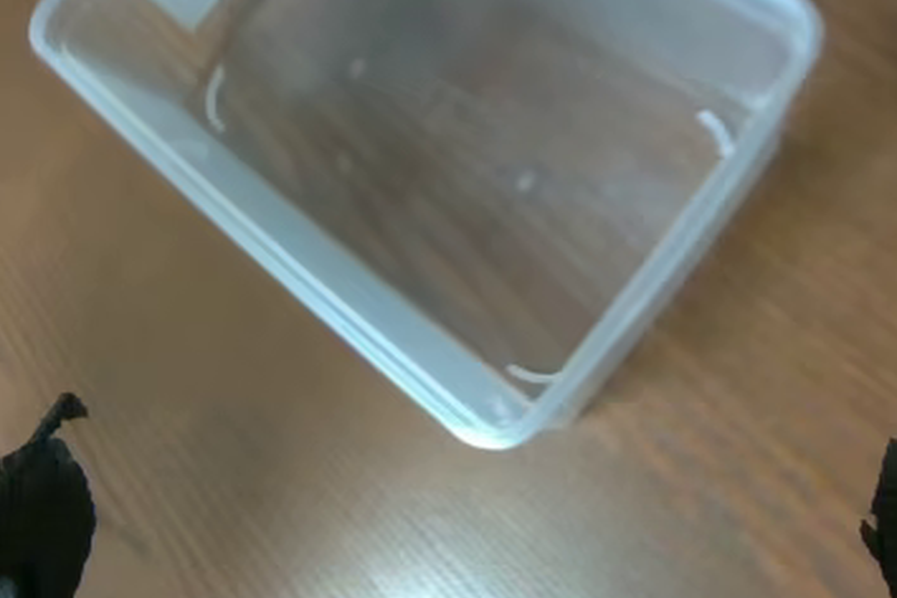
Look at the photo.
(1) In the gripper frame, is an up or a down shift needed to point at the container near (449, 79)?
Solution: down
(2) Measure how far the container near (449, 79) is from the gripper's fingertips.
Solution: 34.4 cm
